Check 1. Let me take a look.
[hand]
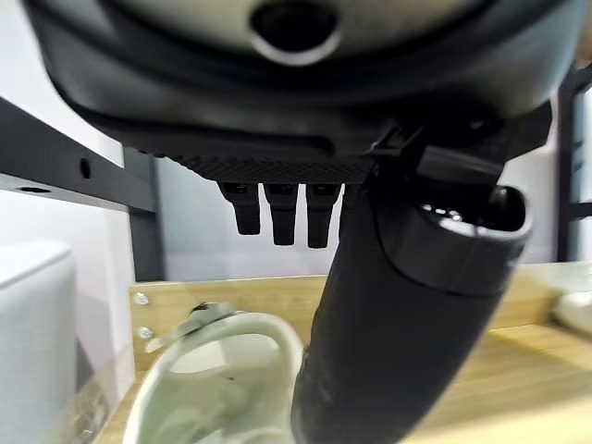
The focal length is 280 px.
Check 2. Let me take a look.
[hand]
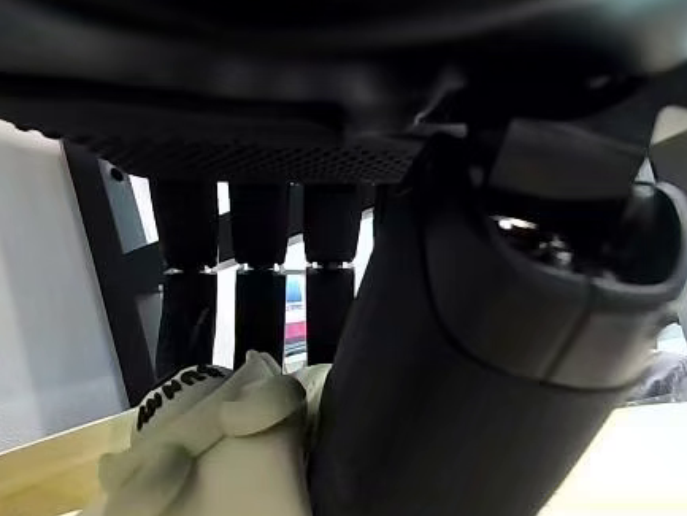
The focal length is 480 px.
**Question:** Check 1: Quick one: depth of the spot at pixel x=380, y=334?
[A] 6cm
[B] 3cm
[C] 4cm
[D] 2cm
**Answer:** [A]

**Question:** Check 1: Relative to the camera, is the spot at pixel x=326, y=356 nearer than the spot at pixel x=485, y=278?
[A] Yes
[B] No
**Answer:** [B]

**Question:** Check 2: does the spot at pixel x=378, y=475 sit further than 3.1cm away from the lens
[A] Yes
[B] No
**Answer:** [A]

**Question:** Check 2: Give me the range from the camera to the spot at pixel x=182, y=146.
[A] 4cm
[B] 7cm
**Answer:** [B]

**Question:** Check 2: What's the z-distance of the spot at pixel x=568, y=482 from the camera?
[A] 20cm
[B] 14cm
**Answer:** [B]

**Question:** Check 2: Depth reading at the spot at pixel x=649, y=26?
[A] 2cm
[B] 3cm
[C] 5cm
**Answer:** [C]

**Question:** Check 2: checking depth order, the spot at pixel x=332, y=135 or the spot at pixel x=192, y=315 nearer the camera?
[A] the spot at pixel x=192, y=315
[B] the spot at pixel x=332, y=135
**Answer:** [B]

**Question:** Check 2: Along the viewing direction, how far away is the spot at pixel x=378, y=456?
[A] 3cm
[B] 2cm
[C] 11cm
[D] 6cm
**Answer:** [D]

